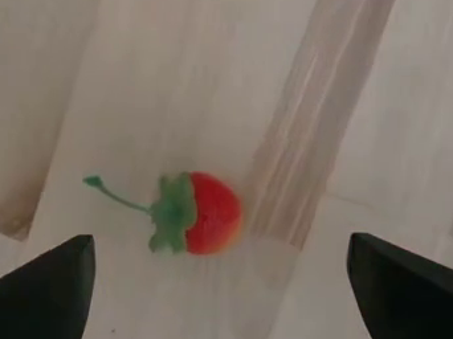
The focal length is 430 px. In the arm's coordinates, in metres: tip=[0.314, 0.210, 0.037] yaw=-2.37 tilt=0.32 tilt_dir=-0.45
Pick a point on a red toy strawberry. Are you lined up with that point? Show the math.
Red toy strawberry: at (196, 209)
Where the gripper would land: (222, 231)
Gap right in the image ≈ -0.009 m
Gap up in the image ≈ 0.007 m
Image right, in the arm's axes = (cos(yaw), sin(yaw)) = (cos(-2.37), sin(-2.37)) = (-0.717, -0.697)
Image up, in the arm's axes = (-sin(yaw), cos(yaw)) = (0.697, -0.717)
Move = gap right · image right + gap up · image up = -0.009 · (-0.717, -0.697) + 0.007 · (0.697, -0.717) = (0.011, 0.001) m
New position = tip + move = (0.314, 0.210) + (0.011, 0.001) = (0.325, 0.211) m
Distance to move = √(0.011² + 0.001²) = 0.011 m
Lined up (within 0.02 m)? 0.011 < 0.02, so yes
